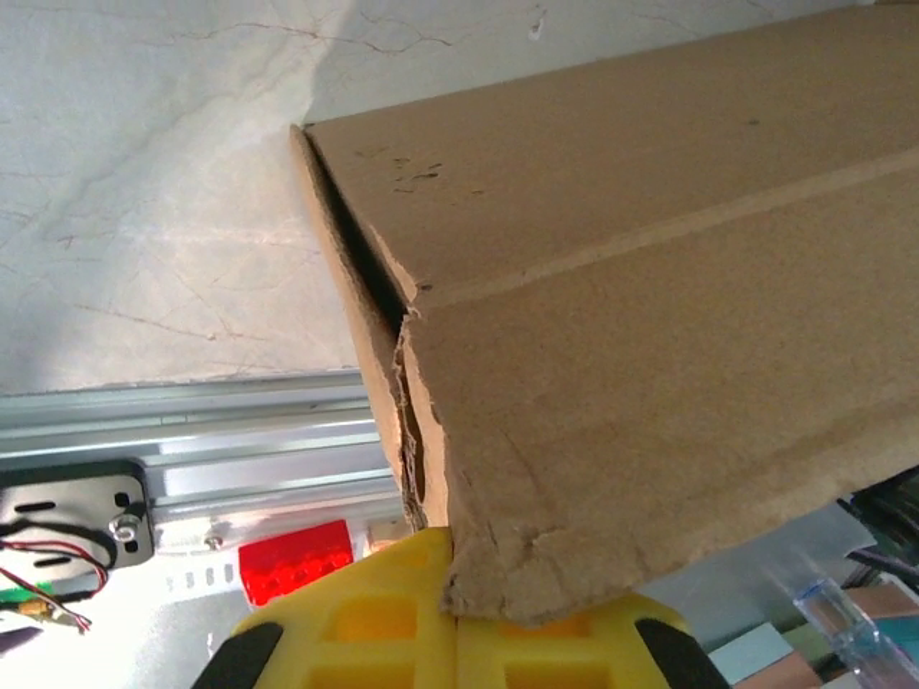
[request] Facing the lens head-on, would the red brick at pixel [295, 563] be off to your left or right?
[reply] right
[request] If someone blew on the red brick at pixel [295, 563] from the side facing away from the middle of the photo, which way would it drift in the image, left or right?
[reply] right
